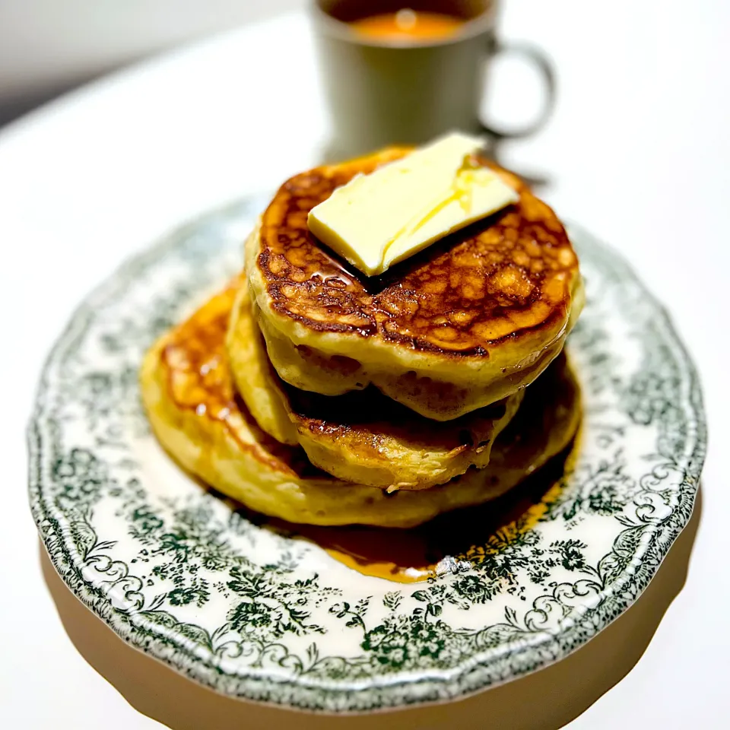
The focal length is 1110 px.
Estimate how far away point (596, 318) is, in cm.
37.4
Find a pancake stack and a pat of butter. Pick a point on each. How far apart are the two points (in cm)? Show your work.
Pancake stack: at (376, 367), depth: about 30.4 cm
Pat of butter: at (409, 204), depth: about 32.2 cm
Offset in the image plane: about 4.8 cm
Depth offset = 32.2 - 30.4 = 1.8 cm
Straight-line distance = sqrt(offset in the image plane^2 + depth offset^2) = sqrt(4.8^2 + 1.8^2) = 5.1 cm
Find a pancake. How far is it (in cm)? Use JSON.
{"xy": [286, 471], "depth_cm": 32.1}
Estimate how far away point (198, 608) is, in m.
0.291
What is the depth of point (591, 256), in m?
0.388
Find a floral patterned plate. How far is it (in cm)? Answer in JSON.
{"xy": [293, 582], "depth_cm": 30.9}
